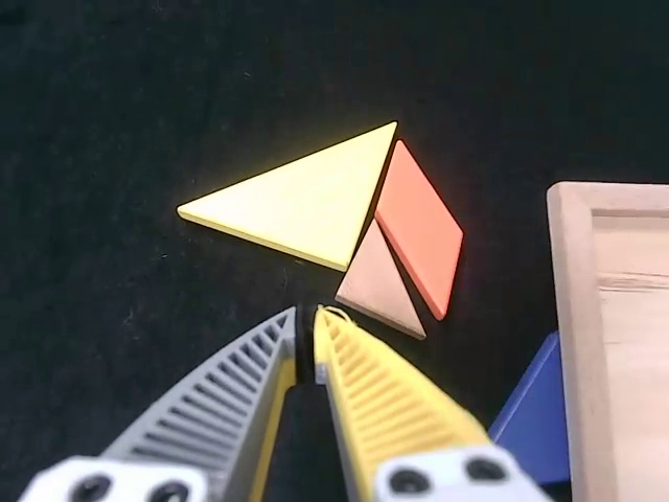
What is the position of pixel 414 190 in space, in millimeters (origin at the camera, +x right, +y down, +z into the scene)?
(36, -21, 189)

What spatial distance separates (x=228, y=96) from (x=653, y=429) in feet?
0.673

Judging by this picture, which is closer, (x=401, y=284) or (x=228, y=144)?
(x=401, y=284)

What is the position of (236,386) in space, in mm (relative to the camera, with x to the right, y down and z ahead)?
(-18, 29, 97)

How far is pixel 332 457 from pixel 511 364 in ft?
0.235

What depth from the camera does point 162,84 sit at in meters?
0.209

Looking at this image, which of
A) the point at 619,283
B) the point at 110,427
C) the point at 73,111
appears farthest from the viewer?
the point at 73,111

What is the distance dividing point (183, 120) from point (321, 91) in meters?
0.061

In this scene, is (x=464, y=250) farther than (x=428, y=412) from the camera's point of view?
Yes

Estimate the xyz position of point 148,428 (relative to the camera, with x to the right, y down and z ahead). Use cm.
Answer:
(-3.1, 3.2, 8.5)

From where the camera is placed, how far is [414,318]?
171mm

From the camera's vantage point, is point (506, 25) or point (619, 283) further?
point (506, 25)

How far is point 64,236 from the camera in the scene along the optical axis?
182 millimetres

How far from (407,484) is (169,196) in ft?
0.489

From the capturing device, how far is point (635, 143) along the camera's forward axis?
21.0 cm

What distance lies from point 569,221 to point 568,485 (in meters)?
0.092

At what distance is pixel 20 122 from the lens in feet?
0.652

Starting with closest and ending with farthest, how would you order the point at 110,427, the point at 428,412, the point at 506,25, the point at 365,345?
the point at 428,412 → the point at 365,345 → the point at 110,427 → the point at 506,25

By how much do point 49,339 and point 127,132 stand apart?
0.087 metres

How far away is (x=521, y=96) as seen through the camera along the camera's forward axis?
0.709ft

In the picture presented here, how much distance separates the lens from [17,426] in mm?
157

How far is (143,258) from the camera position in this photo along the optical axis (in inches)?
7.09

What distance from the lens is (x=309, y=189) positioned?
19.0 centimetres
